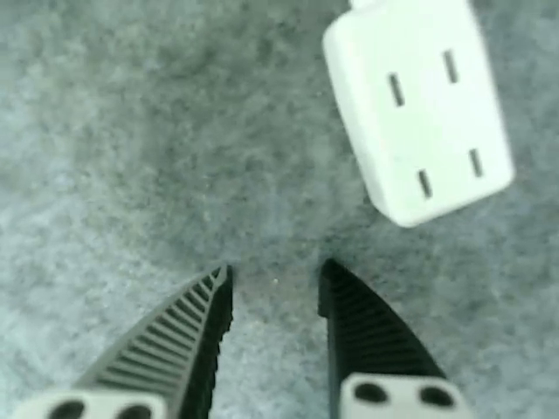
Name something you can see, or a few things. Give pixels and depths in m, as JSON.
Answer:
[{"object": "grey carpet", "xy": [132, 131], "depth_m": 0.105}, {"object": "outlet block", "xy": [419, 105], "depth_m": 0.086}]

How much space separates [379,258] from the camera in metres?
0.122

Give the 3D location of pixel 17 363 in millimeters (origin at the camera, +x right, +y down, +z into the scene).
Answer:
(-87, 51, 131)

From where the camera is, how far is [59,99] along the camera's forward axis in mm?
101

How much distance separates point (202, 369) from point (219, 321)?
1.8 cm

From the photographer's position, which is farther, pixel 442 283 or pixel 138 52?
pixel 442 283

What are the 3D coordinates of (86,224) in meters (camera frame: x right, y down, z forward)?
(-0.055, 0.004, 0.114)

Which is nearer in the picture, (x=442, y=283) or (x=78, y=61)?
(x=78, y=61)

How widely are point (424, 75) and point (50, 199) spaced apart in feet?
0.334

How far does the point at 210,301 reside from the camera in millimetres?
103

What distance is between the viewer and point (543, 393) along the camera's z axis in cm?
14.6

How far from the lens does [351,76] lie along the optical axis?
0.086 metres

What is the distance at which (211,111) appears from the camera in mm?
104

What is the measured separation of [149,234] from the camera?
0.380ft

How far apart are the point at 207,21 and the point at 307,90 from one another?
0.029 metres

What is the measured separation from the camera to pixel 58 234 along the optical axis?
0.115 m

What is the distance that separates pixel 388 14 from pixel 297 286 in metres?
0.079

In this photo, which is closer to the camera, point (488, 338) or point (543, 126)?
point (543, 126)
